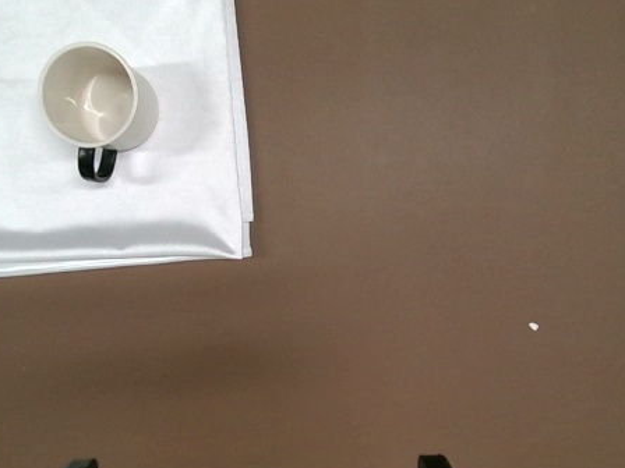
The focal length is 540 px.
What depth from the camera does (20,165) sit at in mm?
585

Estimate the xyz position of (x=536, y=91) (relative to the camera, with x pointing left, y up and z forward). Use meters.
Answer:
(-0.232, 0.148, 0.575)

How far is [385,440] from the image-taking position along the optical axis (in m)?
0.60

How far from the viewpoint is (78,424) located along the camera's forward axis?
600mm

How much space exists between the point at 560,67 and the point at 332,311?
1.141ft

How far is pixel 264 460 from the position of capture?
1.970ft

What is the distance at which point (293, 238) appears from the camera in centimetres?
58.7

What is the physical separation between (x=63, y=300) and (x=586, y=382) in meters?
0.59

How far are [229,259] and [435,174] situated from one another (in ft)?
0.79

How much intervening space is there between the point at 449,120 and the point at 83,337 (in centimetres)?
46.8

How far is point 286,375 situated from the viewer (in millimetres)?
595

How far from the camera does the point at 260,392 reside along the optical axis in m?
0.60

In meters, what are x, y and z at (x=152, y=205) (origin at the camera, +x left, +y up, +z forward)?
(0.173, 0.030, 0.581)

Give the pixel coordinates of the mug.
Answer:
(98, 96)

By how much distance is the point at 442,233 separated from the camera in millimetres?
585
